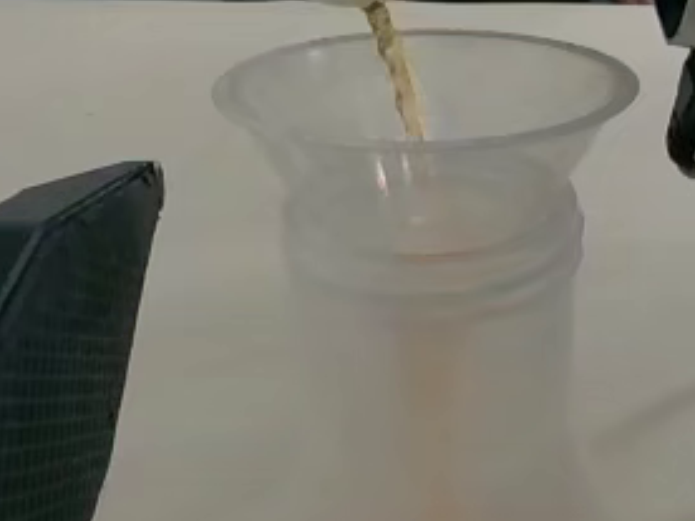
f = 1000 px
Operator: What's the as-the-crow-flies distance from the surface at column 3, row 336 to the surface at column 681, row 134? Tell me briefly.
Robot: Looks like 5.3 inches.
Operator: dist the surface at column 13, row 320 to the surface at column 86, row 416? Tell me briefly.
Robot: The distance is about 0.6 inches.
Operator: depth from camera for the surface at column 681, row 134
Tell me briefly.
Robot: 6.8 inches, roughly.
